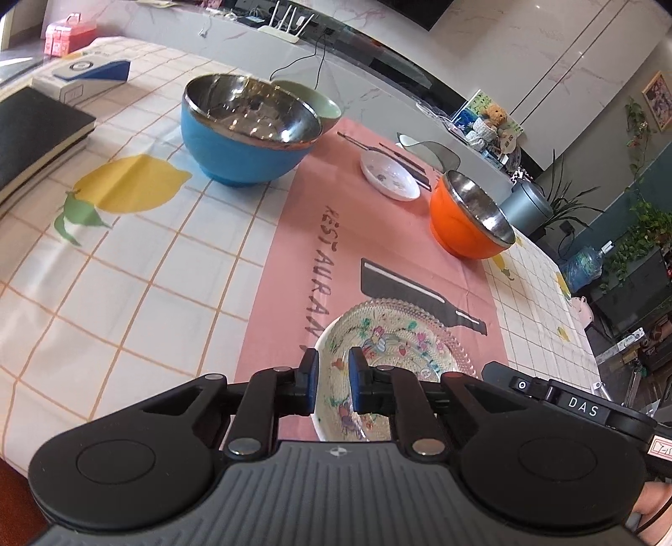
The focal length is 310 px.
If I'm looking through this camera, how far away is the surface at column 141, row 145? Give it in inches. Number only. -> 9.0
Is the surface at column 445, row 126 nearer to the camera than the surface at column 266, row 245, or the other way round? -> surface at column 266, row 245
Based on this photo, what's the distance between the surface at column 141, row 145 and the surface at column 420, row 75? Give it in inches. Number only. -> 64.7
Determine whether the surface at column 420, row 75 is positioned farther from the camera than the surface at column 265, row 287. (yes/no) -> Yes.
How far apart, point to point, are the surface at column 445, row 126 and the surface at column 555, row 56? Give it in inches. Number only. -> 34.0
